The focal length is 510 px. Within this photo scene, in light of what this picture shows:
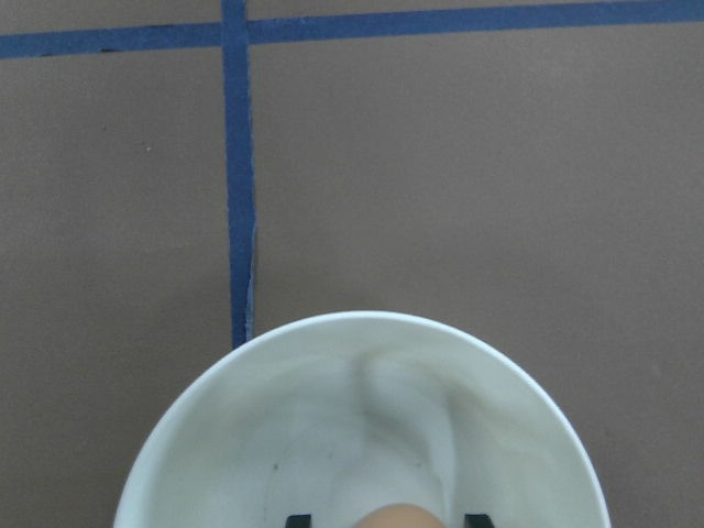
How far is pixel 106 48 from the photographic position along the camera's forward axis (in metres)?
0.19

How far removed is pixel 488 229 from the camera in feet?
0.60

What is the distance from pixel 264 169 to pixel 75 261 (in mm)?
73

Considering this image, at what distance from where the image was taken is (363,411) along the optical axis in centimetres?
17.6

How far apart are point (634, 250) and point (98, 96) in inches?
8.01

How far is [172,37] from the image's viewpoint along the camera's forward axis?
0.631ft

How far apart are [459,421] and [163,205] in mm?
127

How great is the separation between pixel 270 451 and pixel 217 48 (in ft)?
0.48

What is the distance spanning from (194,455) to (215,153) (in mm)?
104

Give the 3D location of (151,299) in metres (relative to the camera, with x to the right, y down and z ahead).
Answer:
(-0.070, 0.011, 0.178)

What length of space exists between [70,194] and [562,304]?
179 millimetres

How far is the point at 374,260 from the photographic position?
18.2 centimetres

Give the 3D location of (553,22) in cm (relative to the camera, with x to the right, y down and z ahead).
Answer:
(7.8, -9.5, 19.7)

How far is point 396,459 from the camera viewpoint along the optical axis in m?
0.18

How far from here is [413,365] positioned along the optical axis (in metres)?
0.17

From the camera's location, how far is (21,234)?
0.589 ft

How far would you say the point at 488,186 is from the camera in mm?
187

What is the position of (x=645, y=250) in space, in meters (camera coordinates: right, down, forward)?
(0.106, -0.006, 0.185)
